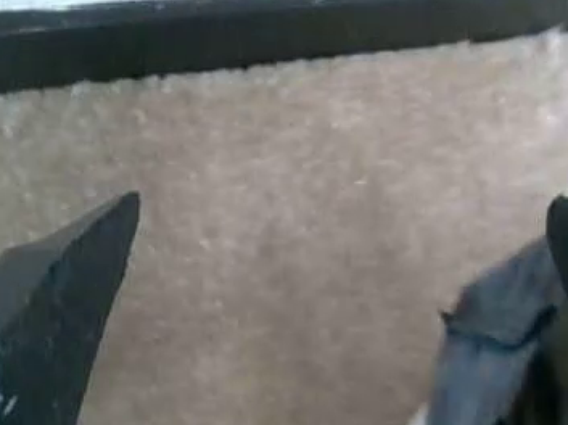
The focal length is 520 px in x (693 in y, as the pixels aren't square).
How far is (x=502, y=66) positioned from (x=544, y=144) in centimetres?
6.1

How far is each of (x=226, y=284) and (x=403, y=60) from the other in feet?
0.669

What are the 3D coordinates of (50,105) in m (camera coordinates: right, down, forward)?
(-0.147, -0.051, 0.332)

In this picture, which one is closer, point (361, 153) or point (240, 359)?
point (240, 359)

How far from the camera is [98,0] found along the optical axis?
0.996 feet

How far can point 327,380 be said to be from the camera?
32.5 cm

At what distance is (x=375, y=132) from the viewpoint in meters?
0.392

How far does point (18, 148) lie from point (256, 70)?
16.2 cm

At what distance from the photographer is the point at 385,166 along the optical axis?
0.384 m

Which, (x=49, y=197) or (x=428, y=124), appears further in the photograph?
(x=428, y=124)

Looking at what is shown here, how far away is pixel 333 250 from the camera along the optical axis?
1.162 feet

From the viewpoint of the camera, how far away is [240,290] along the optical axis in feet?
1.078

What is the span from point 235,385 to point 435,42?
266 millimetres

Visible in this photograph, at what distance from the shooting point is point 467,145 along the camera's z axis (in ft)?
1.339

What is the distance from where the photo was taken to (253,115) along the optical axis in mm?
369

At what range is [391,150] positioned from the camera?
390 millimetres

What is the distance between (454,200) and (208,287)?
192mm

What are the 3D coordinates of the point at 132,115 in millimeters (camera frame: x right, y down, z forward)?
(-99, -48, 346)

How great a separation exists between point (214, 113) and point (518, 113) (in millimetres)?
255

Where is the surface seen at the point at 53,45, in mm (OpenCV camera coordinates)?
(-136, -74, 313)

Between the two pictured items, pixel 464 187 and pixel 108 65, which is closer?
pixel 108 65
